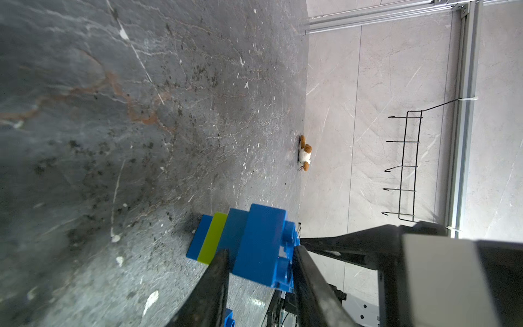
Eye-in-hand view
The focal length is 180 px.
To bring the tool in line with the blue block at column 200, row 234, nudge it left.
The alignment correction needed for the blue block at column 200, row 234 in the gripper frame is 4.7 cm to the left and 2.8 cm down.
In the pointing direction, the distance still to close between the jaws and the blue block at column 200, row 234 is 4.0 cm.
